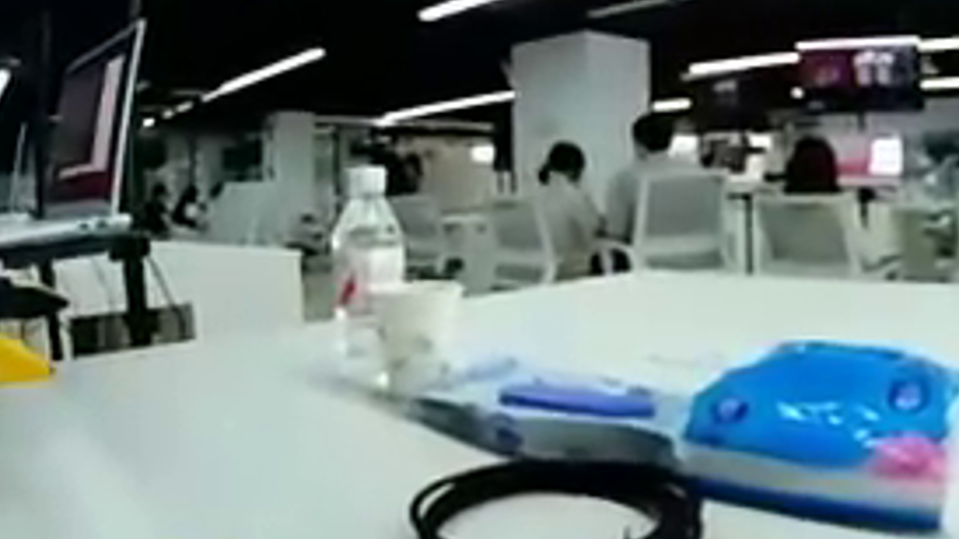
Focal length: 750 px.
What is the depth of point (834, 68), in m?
3.499
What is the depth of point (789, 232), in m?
2.939
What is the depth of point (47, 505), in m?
0.313
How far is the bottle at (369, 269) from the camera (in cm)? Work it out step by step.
True size ≈ 15.8 cm
Opposite edges: (369, 166), (369, 355)
Size in the image = 355 − 166 = 189 px
Depth = focal length × true size ÷ size in the image = 750 × 15.8 ÷ 189 = 62.7 cm
